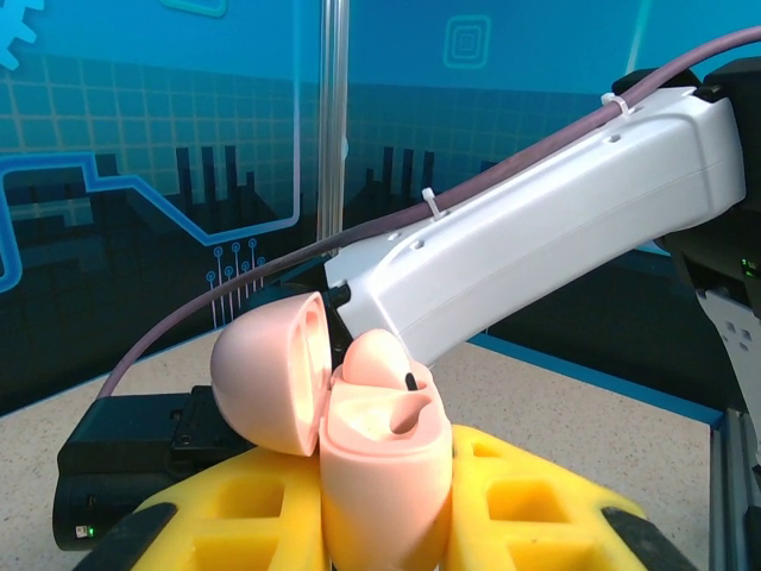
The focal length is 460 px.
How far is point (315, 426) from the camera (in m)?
0.071
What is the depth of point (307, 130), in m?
0.872
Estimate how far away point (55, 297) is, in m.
0.586
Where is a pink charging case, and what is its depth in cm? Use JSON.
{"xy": [381, 477], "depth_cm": 6.1}
